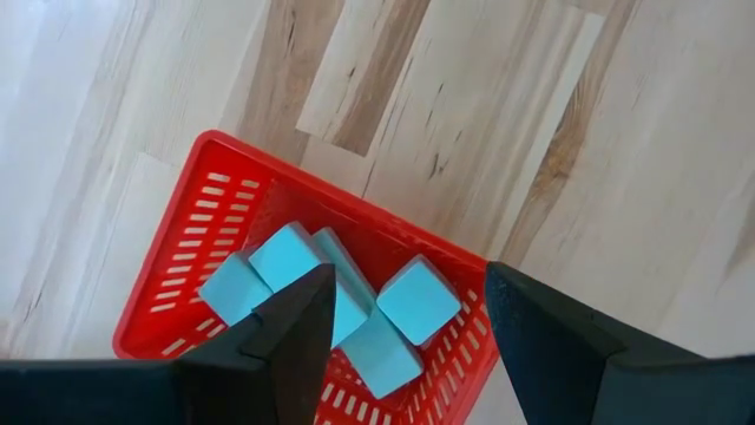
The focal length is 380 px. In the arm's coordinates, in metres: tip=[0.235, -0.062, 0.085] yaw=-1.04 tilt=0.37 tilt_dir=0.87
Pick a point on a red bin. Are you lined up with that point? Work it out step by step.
Red bin: at (190, 253)
Going straight down, the gripper lands at: (422, 256)
Error right in the picture ≈ -0.113 m
Error up in the picture ≈ 0.001 m
Picture right, in the arm's axes = (cos(yaw), sin(yaw)) = (cos(-1.04), sin(-1.04)) = (0.506, -0.862)
Picture up, in the arm's axes = (-sin(yaw), cos(yaw)) = (0.862, 0.506)
Move = error right × picture right + error up × picture up = -0.113 × (0.506, -0.862) + 0.001 × (0.862, 0.506) = (-0.056, 0.098) m
Target = tip + move = (0.235, -0.062) + (-0.056, 0.098) = (0.179, 0.036) m
Distance to move = √((-0.056)² + 0.098²) = 0.113 m
Lined up (within 0.02 m)? 0.113 ≥ 0.02, so no
